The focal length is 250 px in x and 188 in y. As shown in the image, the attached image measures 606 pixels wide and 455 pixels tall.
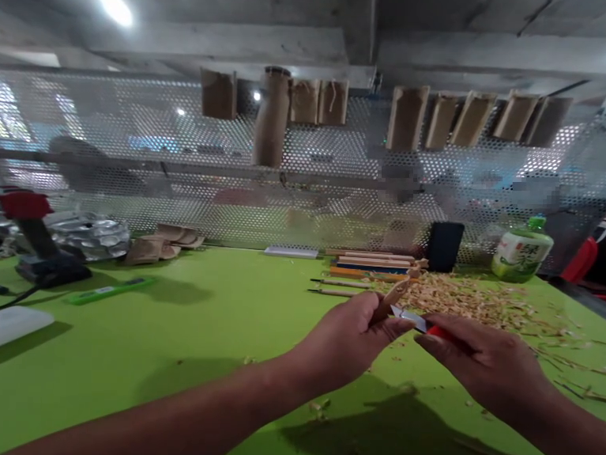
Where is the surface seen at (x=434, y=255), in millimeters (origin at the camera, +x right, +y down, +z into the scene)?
(350, 97, 624)

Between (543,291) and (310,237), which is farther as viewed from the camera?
(310,237)

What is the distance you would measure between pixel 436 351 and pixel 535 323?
0.366 meters

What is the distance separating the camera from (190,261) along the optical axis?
66.4 cm

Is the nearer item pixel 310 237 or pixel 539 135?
pixel 539 135

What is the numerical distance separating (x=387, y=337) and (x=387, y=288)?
0.341 meters

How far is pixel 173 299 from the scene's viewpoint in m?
0.468

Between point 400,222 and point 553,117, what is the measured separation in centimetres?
41.5

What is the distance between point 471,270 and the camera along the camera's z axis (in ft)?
2.041

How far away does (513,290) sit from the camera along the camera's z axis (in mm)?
511

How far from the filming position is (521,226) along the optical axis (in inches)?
23.11

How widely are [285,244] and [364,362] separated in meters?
0.597

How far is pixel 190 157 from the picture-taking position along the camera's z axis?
8.576 metres

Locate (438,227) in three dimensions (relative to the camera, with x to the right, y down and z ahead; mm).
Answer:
(354, -2, 621)

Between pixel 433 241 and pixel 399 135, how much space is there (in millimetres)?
345

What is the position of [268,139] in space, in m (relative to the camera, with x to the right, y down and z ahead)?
(-0.067, -0.238, 0.572)

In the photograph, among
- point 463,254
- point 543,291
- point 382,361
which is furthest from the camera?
point 463,254

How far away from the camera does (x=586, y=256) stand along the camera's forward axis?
1.149 metres

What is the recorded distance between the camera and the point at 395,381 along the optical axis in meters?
0.265

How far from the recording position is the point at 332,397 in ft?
0.816

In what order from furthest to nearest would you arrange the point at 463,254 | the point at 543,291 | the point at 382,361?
the point at 463,254
the point at 543,291
the point at 382,361

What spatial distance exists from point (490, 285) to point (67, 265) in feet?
2.974

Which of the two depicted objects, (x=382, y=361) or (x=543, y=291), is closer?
(x=382, y=361)
